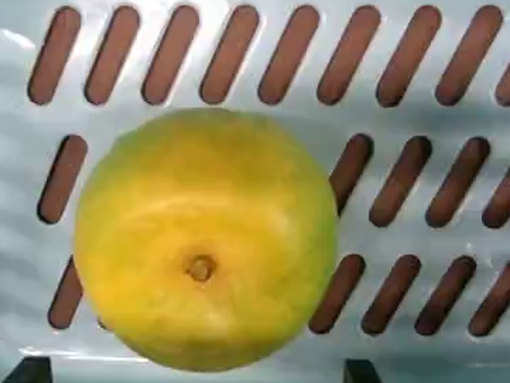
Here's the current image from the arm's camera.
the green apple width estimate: 0.077m.
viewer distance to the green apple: 0.146m.
